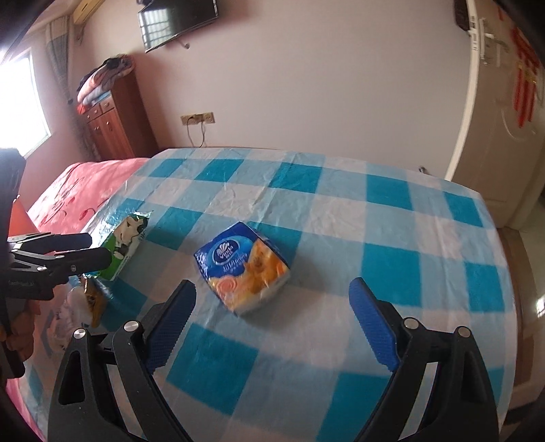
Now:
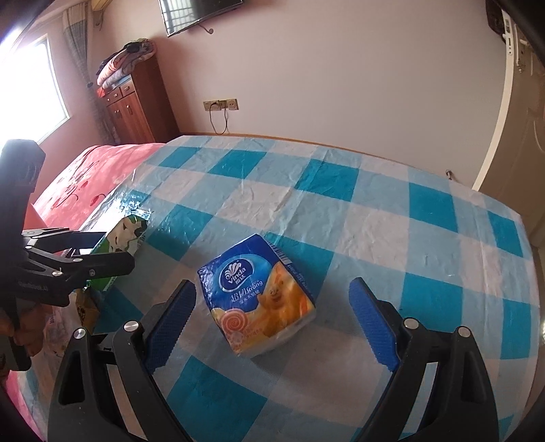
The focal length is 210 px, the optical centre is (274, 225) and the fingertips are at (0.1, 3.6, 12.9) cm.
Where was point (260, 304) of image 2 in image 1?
[246, 270]
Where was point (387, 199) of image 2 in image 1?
[346, 188]
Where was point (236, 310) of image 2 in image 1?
[228, 276]
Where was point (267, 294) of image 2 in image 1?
[251, 262]
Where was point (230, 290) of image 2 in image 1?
[222, 263]
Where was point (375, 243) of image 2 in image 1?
[336, 222]
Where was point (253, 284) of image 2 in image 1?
[239, 256]
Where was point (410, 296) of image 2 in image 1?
[370, 261]
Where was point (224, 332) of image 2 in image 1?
[219, 295]
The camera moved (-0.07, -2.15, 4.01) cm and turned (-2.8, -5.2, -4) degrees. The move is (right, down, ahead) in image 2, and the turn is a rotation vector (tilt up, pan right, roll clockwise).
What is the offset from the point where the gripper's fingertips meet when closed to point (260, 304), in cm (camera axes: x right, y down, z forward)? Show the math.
In image 1: (246, 270)
Lens distortion: too large to triangulate
Depth ≈ 11.6 cm
Right of the camera ≈ -0.8 cm
Down from the camera ≈ 4.6 cm
From the fingertips = (right, down, depth) - fingertips = (-0.8, 4.6, 11.6) - (0.1, 3.6, 12.9) = (-0.9, 1.0, -1.3) cm
If I closed now, would that point be between the fingertips? yes
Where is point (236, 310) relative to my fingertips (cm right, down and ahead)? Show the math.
In image 1: (228, 276)
Lens distortion: small
Corrected for the turn = (228, 276) rotated by (2.8, 5.2, 4) degrees = (245, 262)
Parallax in y = 262 - 310 = -48 px
Pixels from centre = 262 - 225 = 37 px
Depth = (focal length × move down - pixels from centre × move ahead) / parallax = (210 × (-2.15) - 37 × 4.01) / (-48) = (-451.5 - 148.37) / (-48) = -599.87 / (-48) = 12.5 cm
Right of the camera ≈ -2.4 cm
Down from the camera ≈ 5.5 cm
From the fingertips = (right, down, depth) - fingertips = (-2.4, 5.5, 12.5) - (0.1, 3.6, 12.9) = (-2.5, 1.9, -0.4) cm
If I closed now, would that point be between the fingertips? maybe
